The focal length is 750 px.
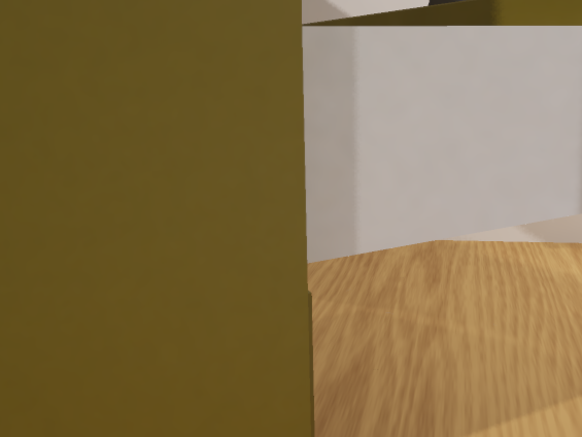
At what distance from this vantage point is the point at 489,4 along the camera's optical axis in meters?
0.455

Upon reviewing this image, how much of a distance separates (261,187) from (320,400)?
0.271m

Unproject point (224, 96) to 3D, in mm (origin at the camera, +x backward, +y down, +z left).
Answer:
(-268, -44, 24)

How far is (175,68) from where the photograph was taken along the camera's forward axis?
25.6 cm

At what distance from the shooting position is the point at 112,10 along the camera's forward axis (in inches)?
9.52

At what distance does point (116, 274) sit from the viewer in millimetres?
255

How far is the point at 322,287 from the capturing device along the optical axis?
791 mm

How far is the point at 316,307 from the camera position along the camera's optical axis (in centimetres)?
72.1

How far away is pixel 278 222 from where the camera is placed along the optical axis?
0.288m

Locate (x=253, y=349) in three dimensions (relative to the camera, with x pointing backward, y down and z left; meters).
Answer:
(-0.290, 0.051, 0.014)

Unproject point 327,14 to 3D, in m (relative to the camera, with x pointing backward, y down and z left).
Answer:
(-0.975, -0.261, -0.046)

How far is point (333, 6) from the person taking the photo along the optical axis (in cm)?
97.2

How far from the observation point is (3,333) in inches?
9.33
